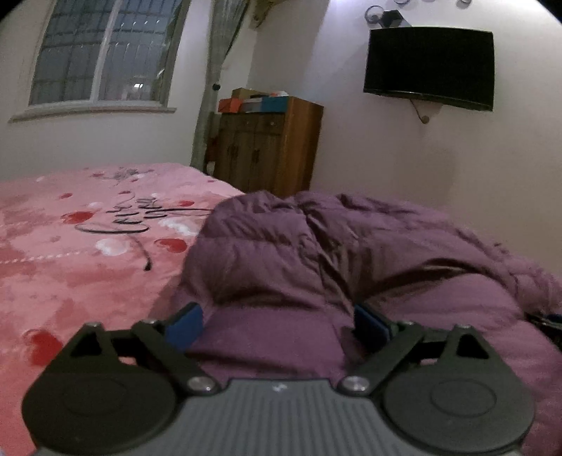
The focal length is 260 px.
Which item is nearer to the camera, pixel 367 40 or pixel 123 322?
pixel 123 322

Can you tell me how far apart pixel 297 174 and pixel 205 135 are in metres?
1.04

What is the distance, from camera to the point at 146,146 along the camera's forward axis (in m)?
1.85

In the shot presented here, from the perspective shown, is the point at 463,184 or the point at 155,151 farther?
the point at 155,151

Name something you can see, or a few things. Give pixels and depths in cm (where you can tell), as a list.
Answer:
- wooden cabinet [267, 151]: 151.9 cm
- curtain [214, 70]: 182.3 cm
- pink blanket [70, 253]: 29.3 cm
- barred window [102, 53]
- black television [429, 67]: 82.0 cm

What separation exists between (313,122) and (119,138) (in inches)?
59.82

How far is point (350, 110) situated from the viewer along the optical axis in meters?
1.30

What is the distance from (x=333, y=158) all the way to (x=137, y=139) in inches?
61.50

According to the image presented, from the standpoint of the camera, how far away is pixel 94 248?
320 mm

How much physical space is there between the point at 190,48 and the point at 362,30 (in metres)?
1.44

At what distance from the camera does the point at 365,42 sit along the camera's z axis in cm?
111.0

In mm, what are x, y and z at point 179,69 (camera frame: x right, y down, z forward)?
(-845, -1512, 1711)

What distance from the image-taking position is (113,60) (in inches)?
56.51

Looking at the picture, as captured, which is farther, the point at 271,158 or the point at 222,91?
the point at 222,91

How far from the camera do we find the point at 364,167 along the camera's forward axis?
1.31 metres

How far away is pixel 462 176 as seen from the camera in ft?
2.93

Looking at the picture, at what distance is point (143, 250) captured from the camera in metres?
0.34

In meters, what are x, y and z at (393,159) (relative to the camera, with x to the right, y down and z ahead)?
(0.567, -0.442, 1.157)
